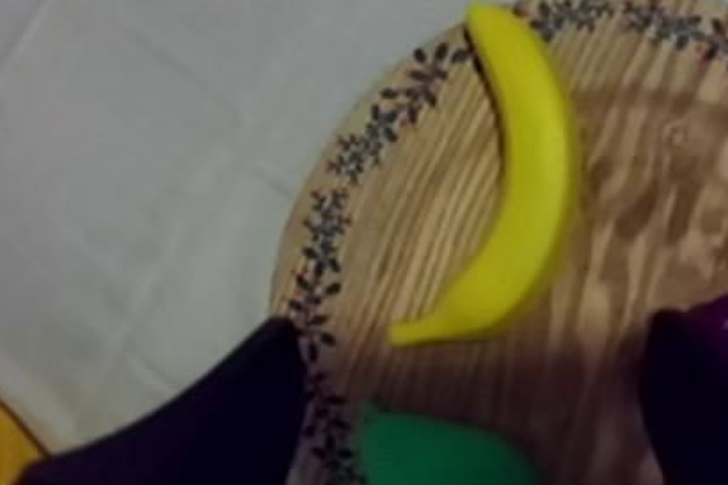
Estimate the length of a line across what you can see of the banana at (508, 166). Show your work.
Actual span ~ 13.2 cm
Edge pixels: (467, 337), (539, 39)
Span in the image = sqrt((539 - 467)**2 + (337 - 39)**2) = 307 px
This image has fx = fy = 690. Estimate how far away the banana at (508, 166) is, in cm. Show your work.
Distance = focal length * actual span / span in the image = 690 * 13.2 / 307 = 29.7 cm
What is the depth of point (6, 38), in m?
0.39
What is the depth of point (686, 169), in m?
0.31
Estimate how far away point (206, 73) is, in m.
0.36
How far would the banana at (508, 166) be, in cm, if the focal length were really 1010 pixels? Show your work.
Distance = focal length * actual span / span in the image = 1010 * 13.2 / 307 = 43.4 cm
